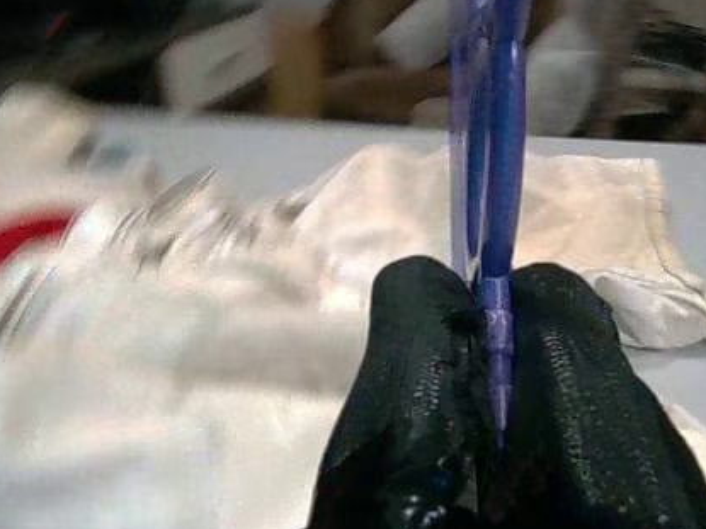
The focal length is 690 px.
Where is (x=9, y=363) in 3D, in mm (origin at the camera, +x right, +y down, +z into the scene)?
(-122, 35, 265)

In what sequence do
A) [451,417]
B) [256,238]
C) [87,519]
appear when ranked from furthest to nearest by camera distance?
[256,238], [87,519], [451,417]

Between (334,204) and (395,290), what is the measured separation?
0.337 meters

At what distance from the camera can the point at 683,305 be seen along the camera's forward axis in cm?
35.5

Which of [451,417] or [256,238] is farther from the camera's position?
[256,238]

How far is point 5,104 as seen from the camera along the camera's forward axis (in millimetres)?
708

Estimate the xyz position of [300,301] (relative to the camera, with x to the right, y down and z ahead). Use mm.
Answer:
(-25, 18, 339)

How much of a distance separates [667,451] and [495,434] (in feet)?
0.055

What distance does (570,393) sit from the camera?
6.7 cm

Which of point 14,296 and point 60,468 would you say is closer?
point 60,468

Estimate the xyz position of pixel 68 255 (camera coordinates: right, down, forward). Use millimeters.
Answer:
(-129, -4, 333)

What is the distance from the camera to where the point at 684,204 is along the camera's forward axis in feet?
1.587

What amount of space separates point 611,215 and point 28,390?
0.355 metres

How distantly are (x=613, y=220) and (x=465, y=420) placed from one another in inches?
16.38

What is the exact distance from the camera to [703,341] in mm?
348

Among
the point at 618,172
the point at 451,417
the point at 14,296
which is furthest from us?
the point at 618,172

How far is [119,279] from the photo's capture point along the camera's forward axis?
319mm

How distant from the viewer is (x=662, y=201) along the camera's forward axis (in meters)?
0.475

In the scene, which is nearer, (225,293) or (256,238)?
(225,293)

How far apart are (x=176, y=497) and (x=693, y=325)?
263mm

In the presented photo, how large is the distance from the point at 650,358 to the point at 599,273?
5.7 cm

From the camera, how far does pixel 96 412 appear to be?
0.257 metres

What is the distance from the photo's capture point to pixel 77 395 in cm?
26.0
